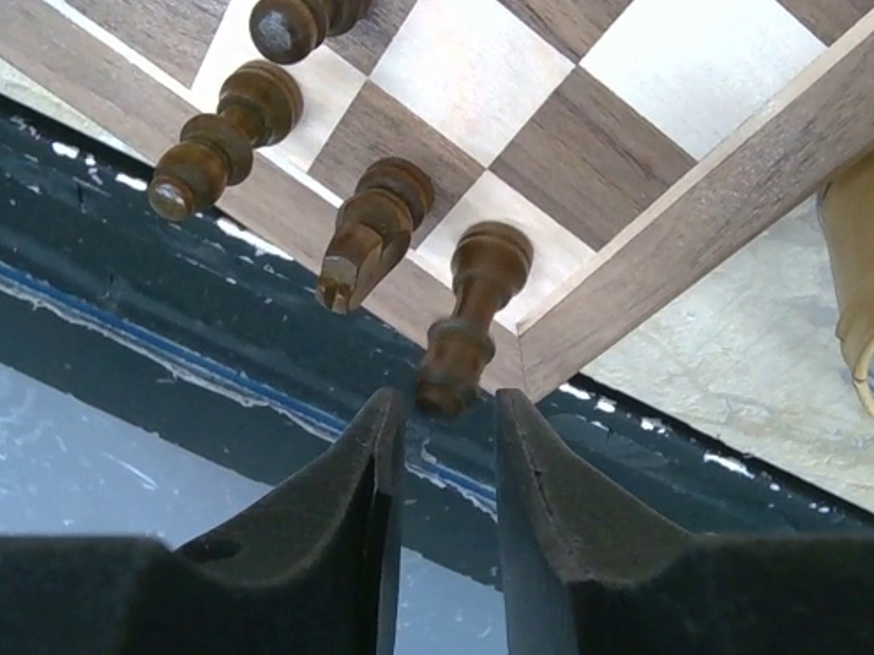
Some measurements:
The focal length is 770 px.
Question: I need the distance between the fingertips and the board at x=790, y=152. Use meters. Number only.
Answer: 0.080

